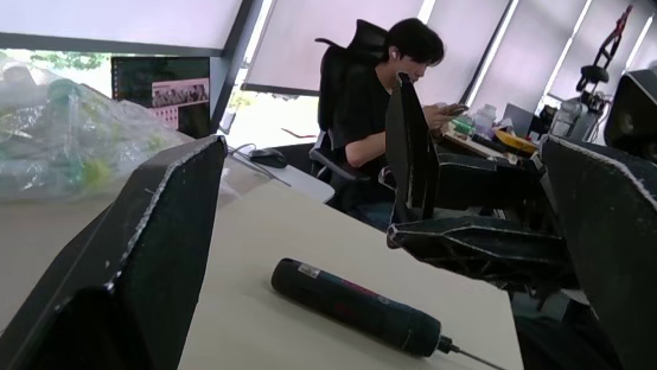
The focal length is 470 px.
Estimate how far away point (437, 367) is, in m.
0.45
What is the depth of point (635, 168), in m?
0.07
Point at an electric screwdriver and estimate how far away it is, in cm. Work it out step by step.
Pixel: (356, 308)
Edge pixels: (391, 345), (409, 306)
Span in the image = √((409 − 391)² + (345 − 306)²) = 43 px
Actual span ≈ 4.0 cm
Depth = focal length × actual span / span in the image = 470 × 4.0 / 43 = 43.7 cm
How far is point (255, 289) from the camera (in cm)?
45.9
